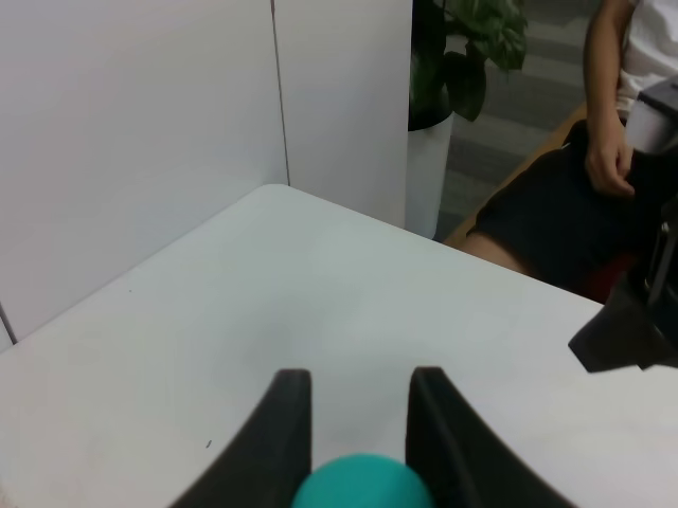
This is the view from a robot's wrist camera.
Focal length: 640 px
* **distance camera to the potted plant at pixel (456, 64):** 1525mm
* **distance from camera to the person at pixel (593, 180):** 919mm
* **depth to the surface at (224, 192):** 725mm
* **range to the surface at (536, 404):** 510mm
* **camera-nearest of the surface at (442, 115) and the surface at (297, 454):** the surface at (297, 454)
